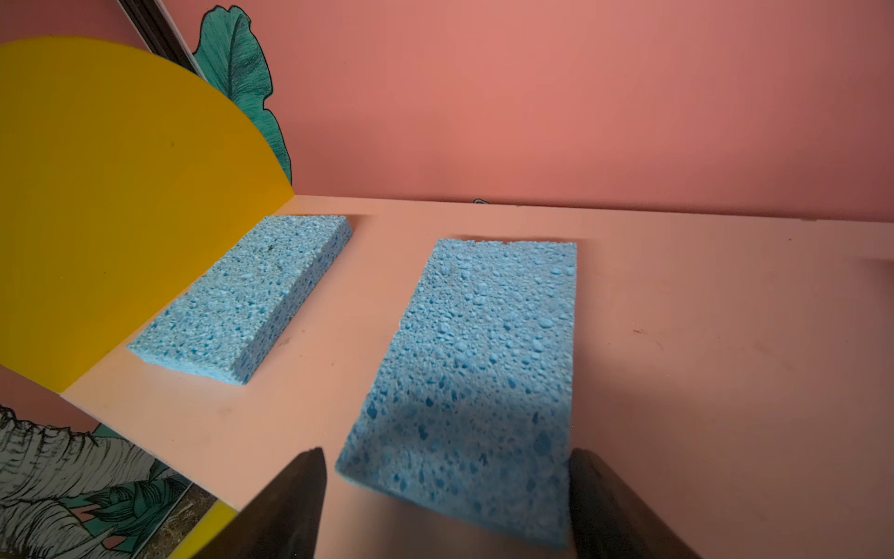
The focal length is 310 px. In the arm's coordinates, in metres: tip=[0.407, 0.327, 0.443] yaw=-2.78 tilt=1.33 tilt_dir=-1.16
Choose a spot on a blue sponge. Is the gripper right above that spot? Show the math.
Blue sponge: pixel (457, 439)
Where the gripper would land: (442, 474)
Offset right in the picture ≈ 0.006 m
Offset up in the picture ≈ 0.010 m
Picture right, in the arm's axes = (cos(yaw), sin(yaw)) = (cos(-2.78), sin(-2.78)) = (-0.935, -0.354)
Picture up, in the arm's axes = (-sin(yaw), cos(yaw)) = (0.354, -0.935)
Move = offset right × picture right + offset up × picture up = 0.006 × (-0.935, -0.354) + 0.010 × (0.354, -0.935) = (-0.002, -0.011) m
New position = tip + move = (0.407, 0.327) + (-0.002, -0.011) = (0.405, 0.316) m
Distance to move = √((-0.002)² + (-0.011)²) = 0.011 m
Lined up (within 0.02 m)? 0.011 < 0.02, so yes
